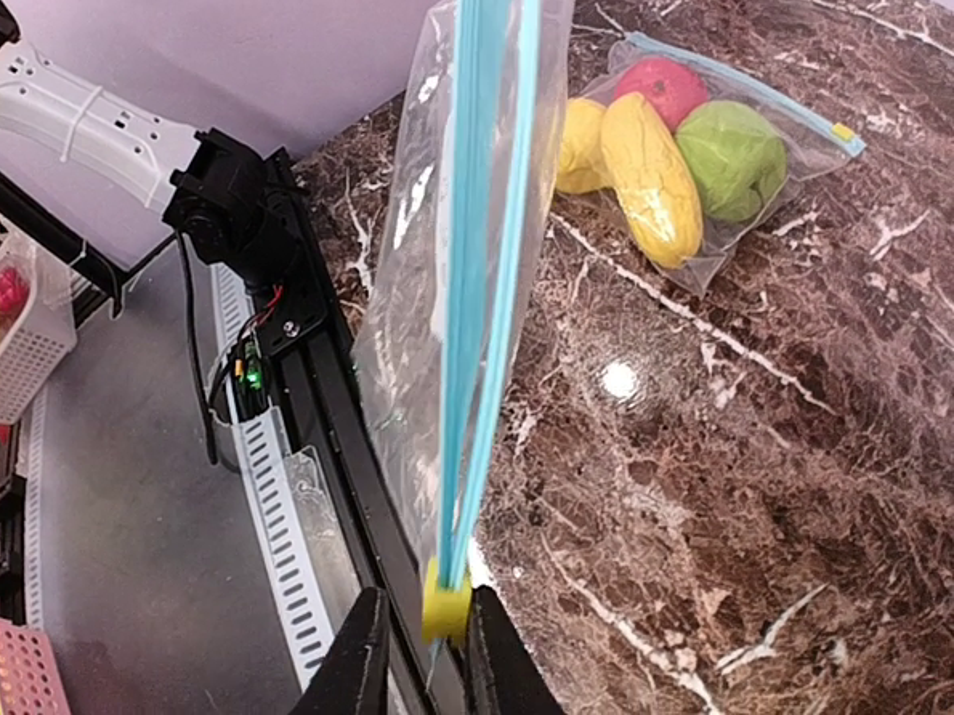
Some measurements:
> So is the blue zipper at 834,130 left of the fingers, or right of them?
right
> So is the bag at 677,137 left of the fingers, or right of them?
right
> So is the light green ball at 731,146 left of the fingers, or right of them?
right
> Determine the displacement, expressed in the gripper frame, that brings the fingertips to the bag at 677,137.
right by 16.2 cm / up by 6.5 cm / forward by 27.9 cm
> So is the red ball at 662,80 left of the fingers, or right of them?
right
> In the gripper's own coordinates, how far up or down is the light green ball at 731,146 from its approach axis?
up by 6.5 cm
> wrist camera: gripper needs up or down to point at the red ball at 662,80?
up
